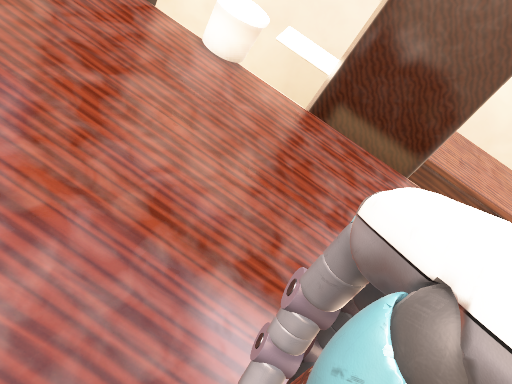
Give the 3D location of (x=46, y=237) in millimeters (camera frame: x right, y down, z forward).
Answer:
(-182, 39, 365)

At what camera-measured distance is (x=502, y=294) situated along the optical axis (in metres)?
0.079

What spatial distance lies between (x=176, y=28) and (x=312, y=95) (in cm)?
176.3

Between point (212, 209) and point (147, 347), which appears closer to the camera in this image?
point (147, 347)

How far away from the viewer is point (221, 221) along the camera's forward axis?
48.5cm

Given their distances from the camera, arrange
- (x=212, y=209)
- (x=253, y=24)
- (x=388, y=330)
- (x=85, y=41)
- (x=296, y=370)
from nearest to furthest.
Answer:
(x=388, y=330) → (x=296, y=370) → (x=212, y=209) → (x=85, y=41) → (x=253, y=24)

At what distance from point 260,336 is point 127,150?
13.55 inches

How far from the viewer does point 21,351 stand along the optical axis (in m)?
0.297

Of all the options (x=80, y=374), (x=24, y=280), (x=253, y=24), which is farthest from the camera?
(x=253, y=24)

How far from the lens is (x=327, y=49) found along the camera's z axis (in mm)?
2287

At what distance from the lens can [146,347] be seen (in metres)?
0.343

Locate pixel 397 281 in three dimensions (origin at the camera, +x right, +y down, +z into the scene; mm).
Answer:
(38, 24, 113)

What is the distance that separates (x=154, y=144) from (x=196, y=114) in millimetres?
112

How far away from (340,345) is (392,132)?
0.870 metres

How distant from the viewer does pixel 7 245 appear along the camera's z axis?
34.4 cm

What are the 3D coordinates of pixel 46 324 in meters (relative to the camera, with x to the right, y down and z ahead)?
(-0.158, 0.100, 0.317)

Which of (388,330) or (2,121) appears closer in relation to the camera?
(388,330)

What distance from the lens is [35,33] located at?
55.2 centimetres

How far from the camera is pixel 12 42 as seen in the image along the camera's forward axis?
518 mm

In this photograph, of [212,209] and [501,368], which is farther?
[212,209]

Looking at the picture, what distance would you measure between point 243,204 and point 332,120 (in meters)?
0.483

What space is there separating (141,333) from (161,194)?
165mm

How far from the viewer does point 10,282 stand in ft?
1.067
